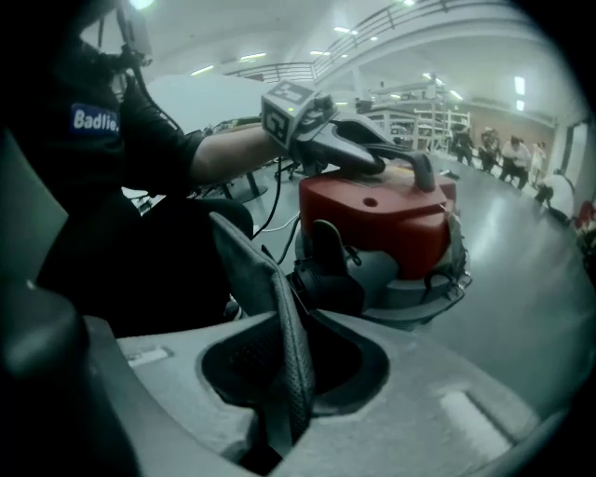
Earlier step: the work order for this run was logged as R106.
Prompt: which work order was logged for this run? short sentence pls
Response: The work order logged was R106.

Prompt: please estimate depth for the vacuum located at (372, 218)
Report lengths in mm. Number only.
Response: 104

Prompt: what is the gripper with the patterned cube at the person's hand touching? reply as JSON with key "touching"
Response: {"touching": "dark handle"}

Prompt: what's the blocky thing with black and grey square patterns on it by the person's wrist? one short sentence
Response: It's a cube-shaped marker, likely used for tracking.

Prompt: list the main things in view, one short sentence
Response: A person in dark clothes, a red machine, a gripper with a patterned cube on it, cables, shelving, railings, ceiling lights and people in the background.

